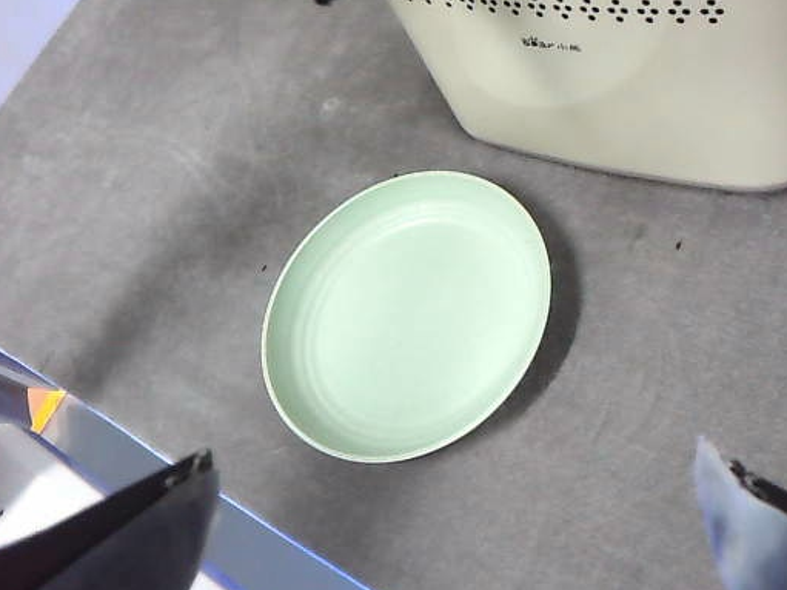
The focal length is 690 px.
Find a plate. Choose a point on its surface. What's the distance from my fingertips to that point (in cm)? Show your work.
Where the fingertips would meet: at (463, 469), depth ≈ 13.4 cm
Plate: at (405, 321), depth ≈ 44.9 cm
Ahead = object depth - fingertip depth = 44.9 - 13.4 = 31.5 cm
Right of the fingertips ≈ -3.7 cm
Down from the fingertips ≈ -3.5 cm
Total distance = sqrt(ahead^2 + right^2 + down^2) = sqrt(31.5^2 + (-3.7)^2 + (-3.5)^2) = 31.9 cm
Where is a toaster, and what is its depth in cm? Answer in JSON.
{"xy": [703, 76], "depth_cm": 31.4}
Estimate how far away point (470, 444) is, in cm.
40.4
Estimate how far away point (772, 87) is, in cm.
30.9
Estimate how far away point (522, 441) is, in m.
0.392
